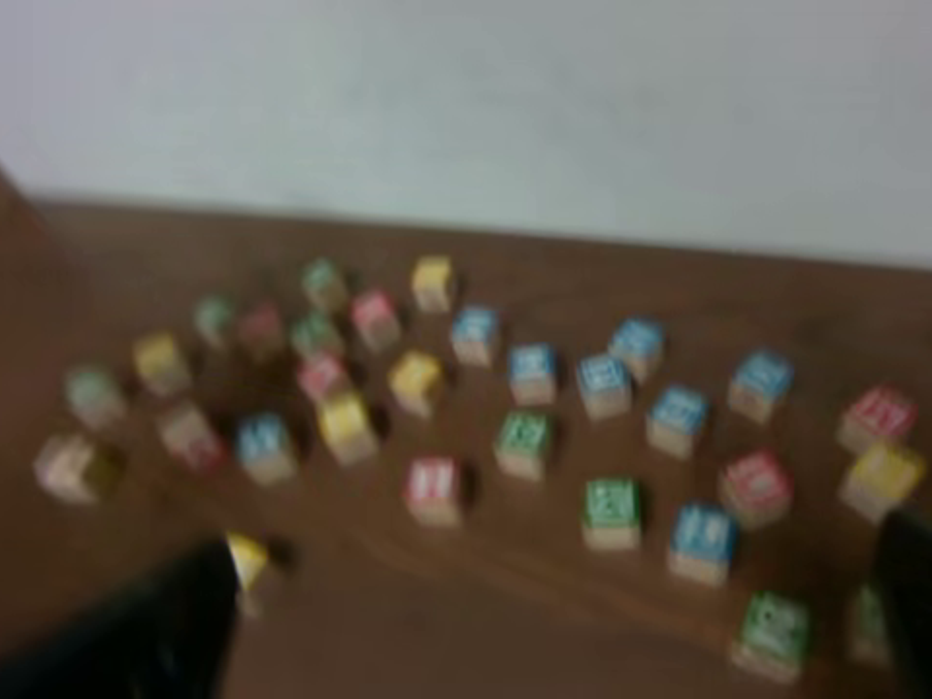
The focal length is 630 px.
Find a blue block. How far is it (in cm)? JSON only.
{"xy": [703, 540], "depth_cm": 36.6}
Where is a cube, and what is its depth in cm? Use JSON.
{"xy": [612, 498], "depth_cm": 39.4}
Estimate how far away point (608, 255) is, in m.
0.595
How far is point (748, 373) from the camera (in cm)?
44.0
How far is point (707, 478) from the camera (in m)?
0.426
